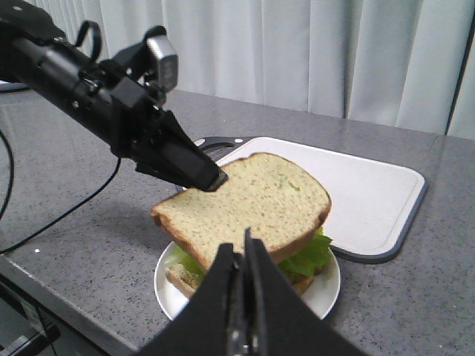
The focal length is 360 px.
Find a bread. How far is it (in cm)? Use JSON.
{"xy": [269, 196], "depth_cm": 34.6}
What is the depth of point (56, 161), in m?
0.656
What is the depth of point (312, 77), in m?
0.793
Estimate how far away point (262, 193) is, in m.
0.348
